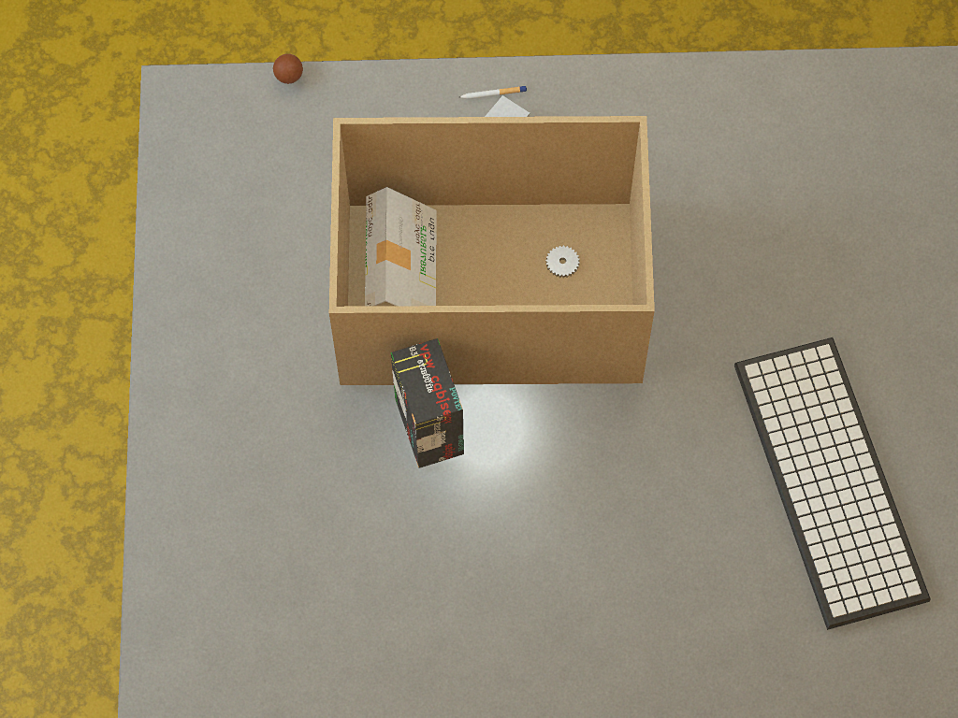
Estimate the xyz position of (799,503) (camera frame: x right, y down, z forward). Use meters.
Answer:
(0.391, 0.176, 2.773)

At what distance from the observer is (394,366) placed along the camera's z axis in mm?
2716

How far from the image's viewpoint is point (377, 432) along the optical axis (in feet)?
9.282

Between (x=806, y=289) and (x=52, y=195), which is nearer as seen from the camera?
(x=806, y=289)

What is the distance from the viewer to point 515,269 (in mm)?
2914

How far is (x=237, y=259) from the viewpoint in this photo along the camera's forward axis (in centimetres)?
292.4

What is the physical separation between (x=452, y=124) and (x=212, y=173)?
38.6cm

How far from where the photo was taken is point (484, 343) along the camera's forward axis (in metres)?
2.736

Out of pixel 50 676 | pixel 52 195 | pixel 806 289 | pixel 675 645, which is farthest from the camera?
pixel 52 195

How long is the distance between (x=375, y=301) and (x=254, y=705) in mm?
515

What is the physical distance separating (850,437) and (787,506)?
121mm

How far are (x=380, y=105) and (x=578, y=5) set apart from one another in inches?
38.48

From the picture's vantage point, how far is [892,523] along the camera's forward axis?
2.766m

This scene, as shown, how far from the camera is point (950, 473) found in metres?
2.806

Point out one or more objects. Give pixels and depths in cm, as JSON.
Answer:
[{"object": "gear", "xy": [562, 267], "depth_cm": 290.7}, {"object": "ball", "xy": [287, 68], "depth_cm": 299.2}]

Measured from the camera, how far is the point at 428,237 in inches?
113.85

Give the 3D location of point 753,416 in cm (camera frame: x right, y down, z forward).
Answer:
(34.1, 7.2, 282.5)

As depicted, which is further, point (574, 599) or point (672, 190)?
point (672, 190)
